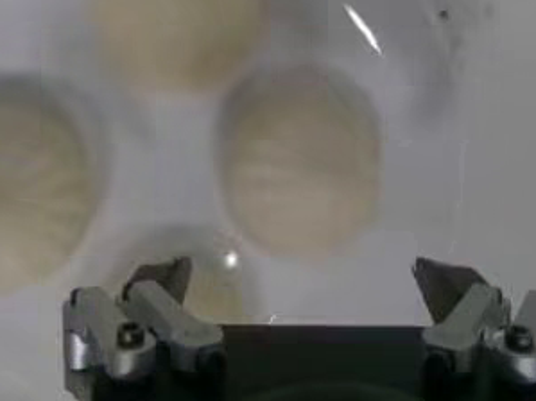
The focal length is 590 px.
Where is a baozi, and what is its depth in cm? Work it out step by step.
Position in the image: (298, 153)
Edges: (299, 65), (299, 256)
Apparent size = 256 - 65 = 191 px
Actual size ~ 9.7 cm
Depth = focal length * actual size / apparent size = 590 * 9.7 / 191 = 30.0 cm
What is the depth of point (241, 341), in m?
0.159
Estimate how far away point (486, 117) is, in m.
0.318
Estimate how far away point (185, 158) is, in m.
0.286
